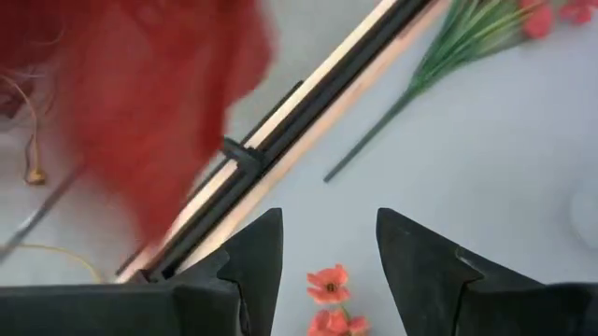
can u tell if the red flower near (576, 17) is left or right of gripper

right

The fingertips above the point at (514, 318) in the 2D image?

yes

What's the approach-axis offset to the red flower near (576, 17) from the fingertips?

20.7 centimeters

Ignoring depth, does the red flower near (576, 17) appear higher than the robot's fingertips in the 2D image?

yes

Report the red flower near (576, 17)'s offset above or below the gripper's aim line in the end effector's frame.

up: 9.3 centimeters

